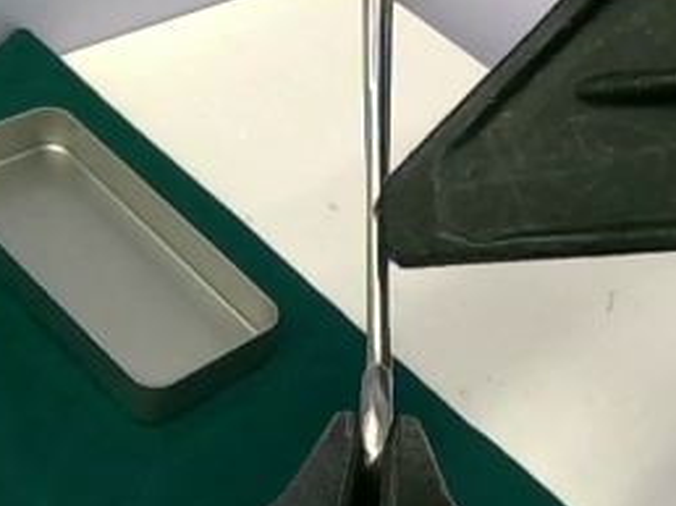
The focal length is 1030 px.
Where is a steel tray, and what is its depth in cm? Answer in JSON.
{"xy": [98, 260], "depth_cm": 55.4}
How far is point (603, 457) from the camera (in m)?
0.552
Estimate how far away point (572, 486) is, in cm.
53.4
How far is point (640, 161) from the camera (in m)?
0.144
